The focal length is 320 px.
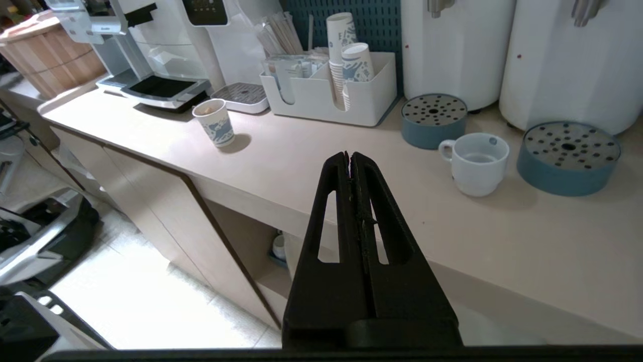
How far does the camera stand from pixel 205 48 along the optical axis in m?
0.874

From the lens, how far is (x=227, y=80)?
93.2 cm

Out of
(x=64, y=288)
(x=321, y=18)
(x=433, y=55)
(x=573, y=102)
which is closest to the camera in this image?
(x=573, y=102)

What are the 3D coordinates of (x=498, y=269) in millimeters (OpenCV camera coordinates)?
(218, 111, 406)

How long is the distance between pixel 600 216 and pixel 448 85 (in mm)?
327

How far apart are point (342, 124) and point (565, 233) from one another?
0.449 metres

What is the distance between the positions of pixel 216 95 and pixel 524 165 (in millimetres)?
758

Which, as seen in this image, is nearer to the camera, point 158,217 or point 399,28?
point 399,28

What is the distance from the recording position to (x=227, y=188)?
25.78 inches

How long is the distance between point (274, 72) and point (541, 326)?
65.3cm

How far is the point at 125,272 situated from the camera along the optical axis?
1764mm

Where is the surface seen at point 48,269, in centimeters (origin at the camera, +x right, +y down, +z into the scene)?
(-154.2, 49.8, 181.5)

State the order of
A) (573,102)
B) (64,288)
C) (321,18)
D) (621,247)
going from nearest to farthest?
(621,247) → (573,102) → (321,18) → (64,288)

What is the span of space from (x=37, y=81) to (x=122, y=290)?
3.462ft

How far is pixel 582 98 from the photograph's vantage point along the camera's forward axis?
0.481 m

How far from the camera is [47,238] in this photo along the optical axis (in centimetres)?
180.4

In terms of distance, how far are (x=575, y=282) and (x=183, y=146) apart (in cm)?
78.5

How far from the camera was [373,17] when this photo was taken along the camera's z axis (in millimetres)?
692

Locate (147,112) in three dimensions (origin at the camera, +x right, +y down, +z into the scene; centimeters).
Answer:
(-53.6, -20.9, 99.1)

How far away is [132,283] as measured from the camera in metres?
1.698

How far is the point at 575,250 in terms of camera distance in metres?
0.404

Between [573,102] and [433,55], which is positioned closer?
[573,102]

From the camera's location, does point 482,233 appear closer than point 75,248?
Yes
